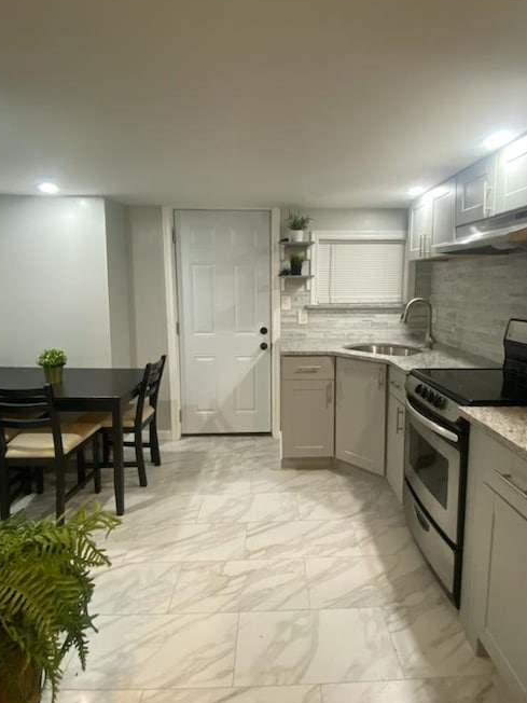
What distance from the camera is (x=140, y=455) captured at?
2.73 m

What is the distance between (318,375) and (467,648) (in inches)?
65.0

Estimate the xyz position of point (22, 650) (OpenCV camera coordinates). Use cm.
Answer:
(-65, 81, 115)

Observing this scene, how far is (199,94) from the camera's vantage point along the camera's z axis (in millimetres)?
1255

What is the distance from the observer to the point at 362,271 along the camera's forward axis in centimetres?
326

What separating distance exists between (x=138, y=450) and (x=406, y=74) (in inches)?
101

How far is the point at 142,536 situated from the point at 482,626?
1687mm

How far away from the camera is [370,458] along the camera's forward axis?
2687mm

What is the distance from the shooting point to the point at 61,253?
301 cm

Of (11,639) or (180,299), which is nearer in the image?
(11,639)

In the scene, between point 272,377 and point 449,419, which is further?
point 272,377

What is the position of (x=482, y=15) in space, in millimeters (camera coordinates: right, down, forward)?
(521, -800, 828)

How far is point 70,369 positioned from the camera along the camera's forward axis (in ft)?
10.1

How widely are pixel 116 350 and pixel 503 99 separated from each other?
296cm

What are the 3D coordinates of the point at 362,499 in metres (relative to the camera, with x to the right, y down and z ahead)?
(0.66, 0.96, 2.56)

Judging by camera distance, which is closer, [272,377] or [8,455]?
[8,455]

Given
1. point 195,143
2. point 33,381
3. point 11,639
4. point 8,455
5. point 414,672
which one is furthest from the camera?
point 33,381

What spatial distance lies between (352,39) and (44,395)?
84.8 inches

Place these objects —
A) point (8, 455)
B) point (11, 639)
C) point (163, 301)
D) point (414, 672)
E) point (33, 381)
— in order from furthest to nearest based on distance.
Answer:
point (163, 301) > point (33, 381) > point (8, 455) > point (414, 672) > point (11, 639)

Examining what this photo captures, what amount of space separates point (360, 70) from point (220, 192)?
5.96 ft

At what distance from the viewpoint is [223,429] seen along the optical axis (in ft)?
11.9

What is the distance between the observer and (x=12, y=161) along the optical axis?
6.74ft

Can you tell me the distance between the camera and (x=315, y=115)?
140 centimetres
